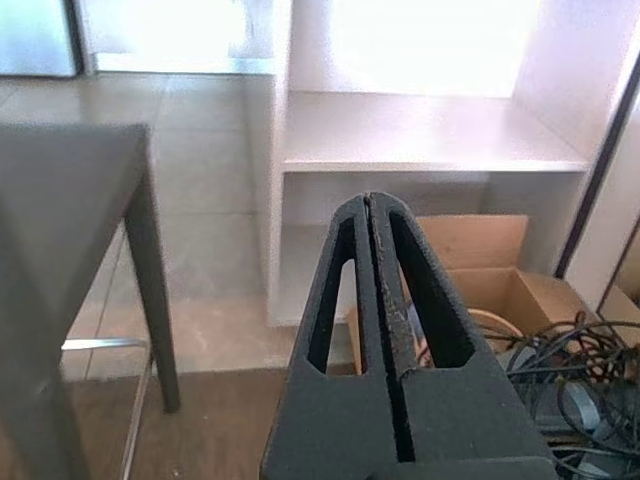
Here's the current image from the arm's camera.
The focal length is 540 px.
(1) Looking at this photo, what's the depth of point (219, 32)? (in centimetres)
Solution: approximately 244.8 cm
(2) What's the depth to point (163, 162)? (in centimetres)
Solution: approximately 181.1 cm
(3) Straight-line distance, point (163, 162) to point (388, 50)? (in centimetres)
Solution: approximately 97.5 cm
